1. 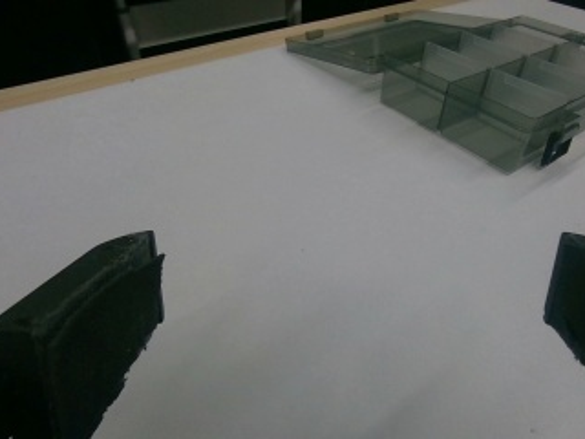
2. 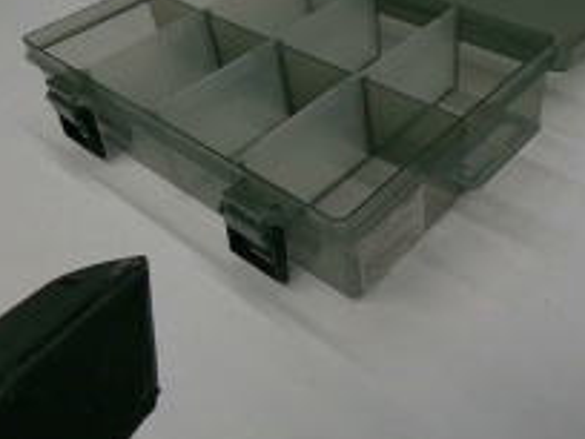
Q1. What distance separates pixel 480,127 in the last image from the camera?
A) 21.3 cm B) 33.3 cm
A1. A)

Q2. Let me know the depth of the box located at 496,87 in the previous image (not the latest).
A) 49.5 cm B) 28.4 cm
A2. B)

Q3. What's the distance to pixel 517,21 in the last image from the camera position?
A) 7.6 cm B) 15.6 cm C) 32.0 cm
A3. C)

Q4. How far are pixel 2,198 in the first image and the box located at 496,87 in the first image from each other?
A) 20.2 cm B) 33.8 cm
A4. B)

